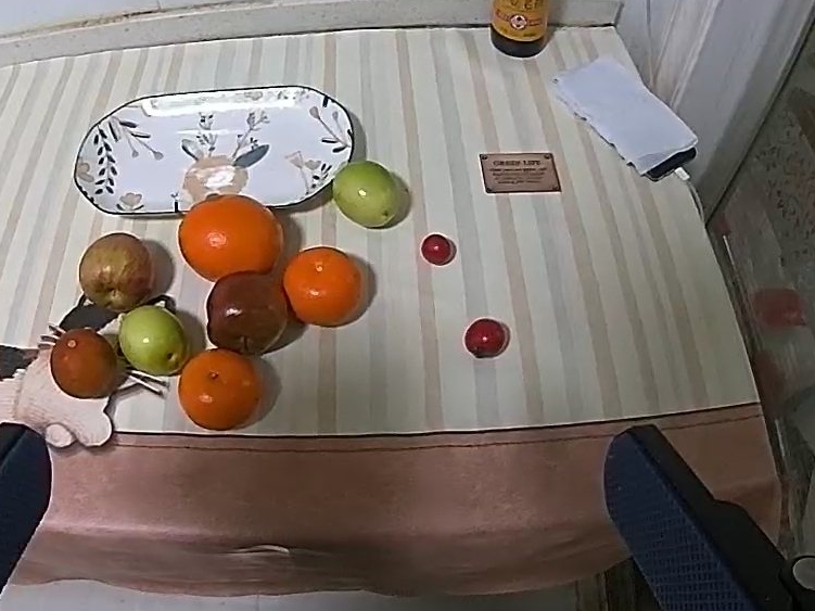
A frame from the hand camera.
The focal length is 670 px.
the oval patterned plate or the dark reddish fruit located at (484, 335) nearer to camera
Options: the oval patterned plate | the dark reddish fruit
Answer: the dark reddish fruit
Could you tell me the width of the smaller orange located at (321, 281)?
Options: 0.111 metres | 0.200 metres | 0.062 metres | 0.034 metres
Answer: 0.062 metres
